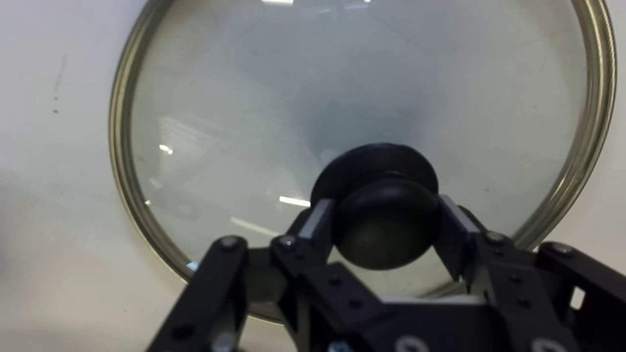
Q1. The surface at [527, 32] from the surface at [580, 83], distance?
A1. 0.043 m

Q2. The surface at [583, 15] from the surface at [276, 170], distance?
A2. 0.164 m

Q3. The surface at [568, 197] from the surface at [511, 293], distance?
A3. 0.156 m

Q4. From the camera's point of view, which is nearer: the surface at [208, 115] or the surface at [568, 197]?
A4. the surface at [208, 115]

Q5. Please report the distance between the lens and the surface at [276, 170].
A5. 0.197 m

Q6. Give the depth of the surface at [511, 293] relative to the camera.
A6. 0.089 m

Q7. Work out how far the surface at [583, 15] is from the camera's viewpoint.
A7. 0.165 m

